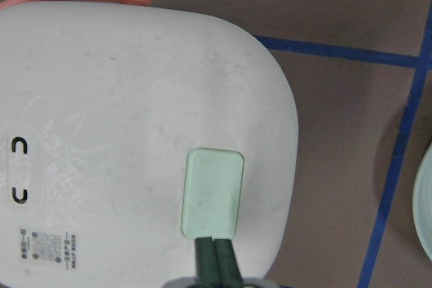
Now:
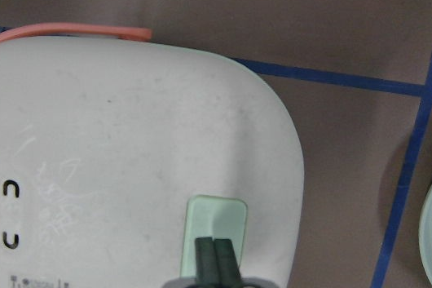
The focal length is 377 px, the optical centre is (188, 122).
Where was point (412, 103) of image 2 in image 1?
[406, 74]
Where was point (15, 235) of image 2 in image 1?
[24, 190]
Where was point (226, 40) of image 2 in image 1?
[224, 14]
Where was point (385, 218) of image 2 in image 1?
[380, 187]
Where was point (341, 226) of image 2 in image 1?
[337, 196]
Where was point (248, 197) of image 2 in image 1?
[244, 148]
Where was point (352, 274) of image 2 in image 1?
[348, 243]
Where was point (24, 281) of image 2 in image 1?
[33, 234]
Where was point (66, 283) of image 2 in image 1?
[73, 235]
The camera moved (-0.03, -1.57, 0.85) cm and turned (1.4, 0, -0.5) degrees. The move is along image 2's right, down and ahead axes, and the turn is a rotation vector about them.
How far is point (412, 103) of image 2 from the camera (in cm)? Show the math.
Same point in image 1: (406, 74)
Lens distortion: small
Without the rotation = (406, 74) rotated by (-1.4, 0, 0.5) degrees = (406, 85)
Parallax in y = 85 − 103 = -18 px
Pixels from centre = 85 − 122 = -37 px
Depth = (focal length × move down − pixels from centre × move ahead) / parallax = (377 × (-1.57) − (-37) × 0.85) / (-18) = (-591.89 − (-31.45)) / (-18) = -560.44 / (-18) = 31.1 cm
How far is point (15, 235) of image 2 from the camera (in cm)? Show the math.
Same point in image 1: (24, 190)
Lens distortion: small
Without the rotation = (24, 190) rotated by (-1.4, 0, 0.5) degrees = (23, 198)
Parallax in y = 198 − 235 = -37 px
Pixels from centre = 198 − 122 = 76 px
Depth = (focal length × move down − pixels from centre × move ahead) / parallax = (377 × (-1.57) − 76 × 0.85) / (-37) = (-591.89 − 64.6) / (-37) = -656.49 / (-37) = 17.7 cm
